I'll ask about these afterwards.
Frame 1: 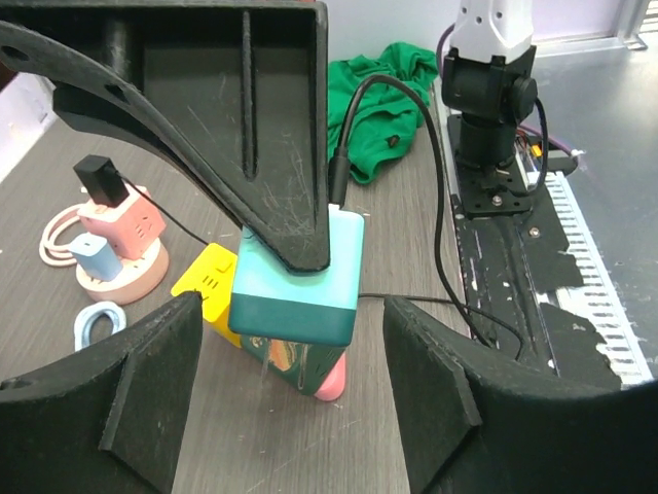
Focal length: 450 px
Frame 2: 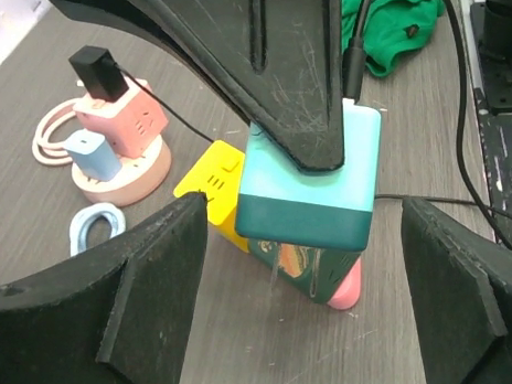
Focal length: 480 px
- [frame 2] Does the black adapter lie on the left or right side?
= left
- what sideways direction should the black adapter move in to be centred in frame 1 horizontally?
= right
